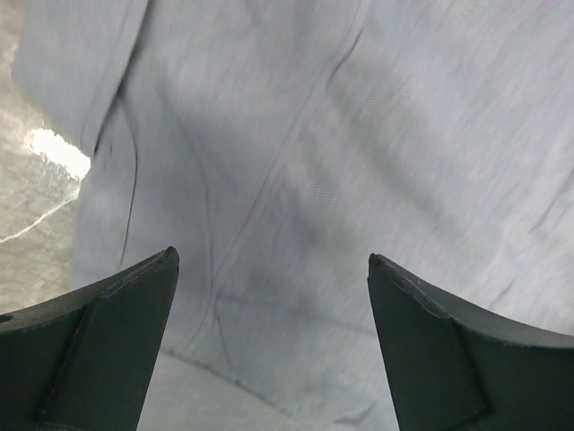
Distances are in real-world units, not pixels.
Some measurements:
Straight-line distance, pixel (541, 113) to pixel (73, 136): 11.4 in.
The z-distance from the camera to pixel (287, 204) is 8.2 in.
The actual distance between pixel (287, 204) and pixel (99, 197) is close to 4.0 in.
The z-distance from the camera to pixel (344, 264) is 9.2 in.
In terms of distance to the camera, between pixel (99, 197) and pixel (541, 113) the larger belongs to pixel (541, 113).
In camera coordinates, pixel (273, 90) has a depth of 7.0 in.
